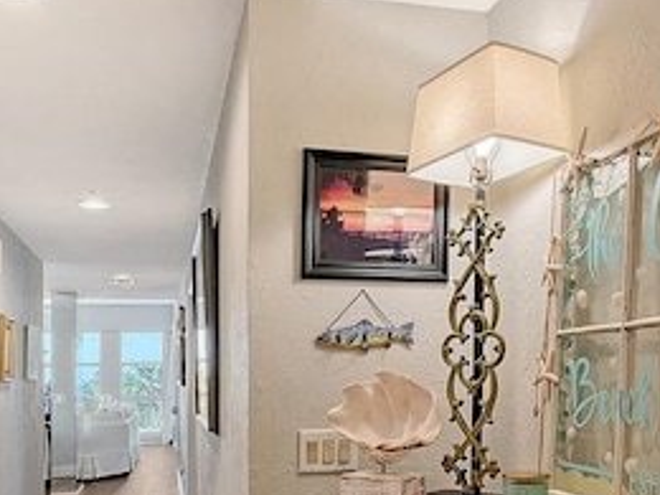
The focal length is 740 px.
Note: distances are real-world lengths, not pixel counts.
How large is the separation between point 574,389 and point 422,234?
0.67m

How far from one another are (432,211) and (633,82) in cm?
71

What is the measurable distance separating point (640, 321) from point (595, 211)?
1.03 ft

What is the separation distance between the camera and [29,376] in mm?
5502

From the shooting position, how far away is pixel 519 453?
72.9 inches

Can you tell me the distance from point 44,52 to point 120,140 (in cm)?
90

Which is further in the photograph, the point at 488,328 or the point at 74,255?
the point at 74,255

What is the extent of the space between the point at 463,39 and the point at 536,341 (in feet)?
3.05

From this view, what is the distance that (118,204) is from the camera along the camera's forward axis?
4.65m

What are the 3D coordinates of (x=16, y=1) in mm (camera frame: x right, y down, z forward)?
(-849, -651, 2196)

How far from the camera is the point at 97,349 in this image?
1340cm

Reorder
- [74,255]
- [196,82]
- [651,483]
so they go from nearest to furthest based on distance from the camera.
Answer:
[651,483]
[196,82]
[74,255]

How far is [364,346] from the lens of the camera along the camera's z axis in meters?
1.99

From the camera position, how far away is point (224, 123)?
9.37 ft

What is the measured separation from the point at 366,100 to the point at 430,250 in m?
0.44

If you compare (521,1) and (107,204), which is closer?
(521,1)

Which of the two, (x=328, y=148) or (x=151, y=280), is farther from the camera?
(x=151, y=280)

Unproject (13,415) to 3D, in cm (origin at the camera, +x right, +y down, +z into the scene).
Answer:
(-208, 113, 487)

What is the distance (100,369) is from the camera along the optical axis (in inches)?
527

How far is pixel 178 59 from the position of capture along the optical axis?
2.55 metres

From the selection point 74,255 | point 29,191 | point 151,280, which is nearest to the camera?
point 29,191

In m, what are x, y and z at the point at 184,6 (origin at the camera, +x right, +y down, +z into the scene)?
(-0.40, -0.65, 2.21)

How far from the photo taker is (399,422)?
5.60 ft
